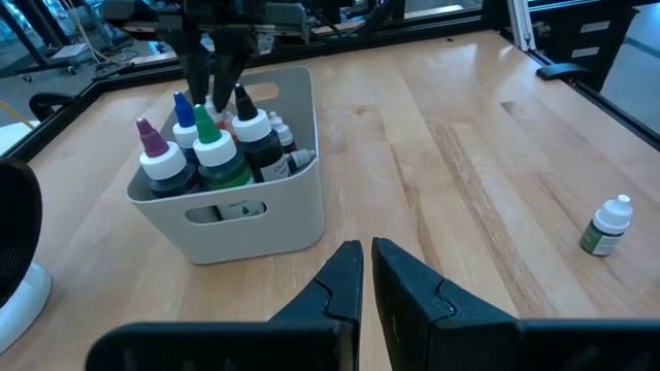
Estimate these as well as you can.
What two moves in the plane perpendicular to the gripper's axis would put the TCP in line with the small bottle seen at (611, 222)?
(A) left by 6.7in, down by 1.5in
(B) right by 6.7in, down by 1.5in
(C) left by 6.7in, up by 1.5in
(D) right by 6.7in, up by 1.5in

B

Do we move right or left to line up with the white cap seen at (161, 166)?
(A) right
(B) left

B

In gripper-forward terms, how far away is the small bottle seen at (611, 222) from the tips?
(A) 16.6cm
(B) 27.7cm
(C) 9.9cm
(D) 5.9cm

C

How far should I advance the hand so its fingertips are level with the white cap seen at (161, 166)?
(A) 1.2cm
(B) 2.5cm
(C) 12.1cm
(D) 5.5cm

C

